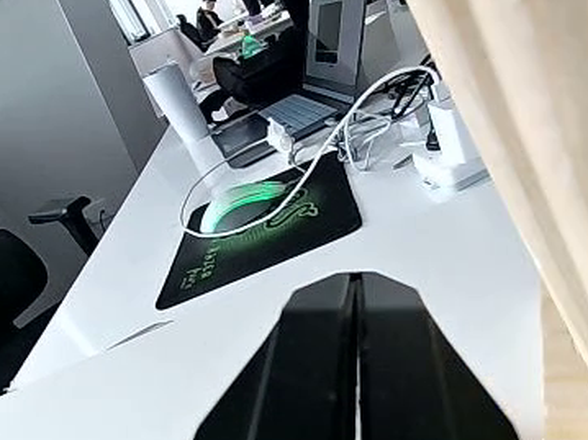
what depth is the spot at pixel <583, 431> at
Approx. 19.9 cm.

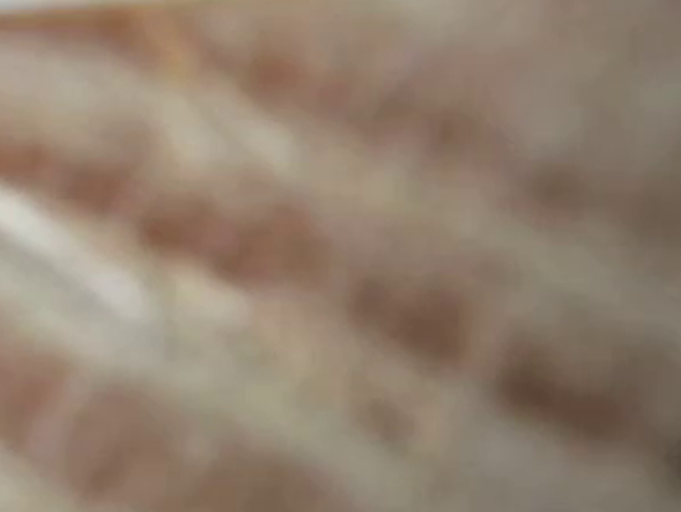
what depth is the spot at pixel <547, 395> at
Approx. 11.8 cm.

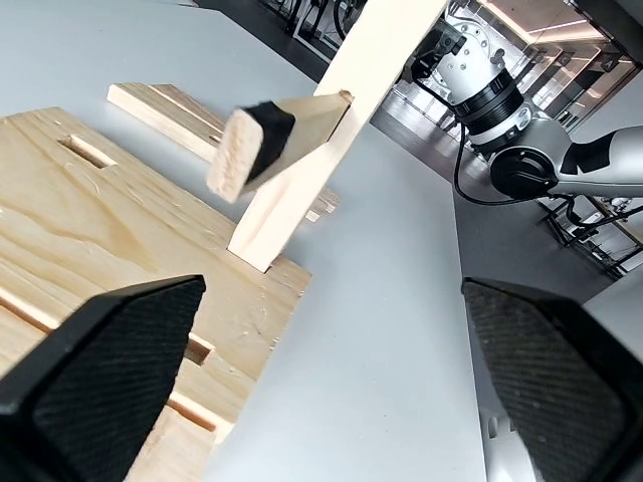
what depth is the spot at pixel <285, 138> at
Approx. 11.9 cm.

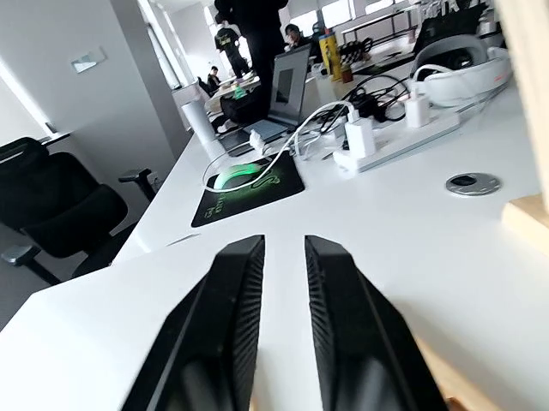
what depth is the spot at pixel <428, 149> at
Approx. 45.0 cm.

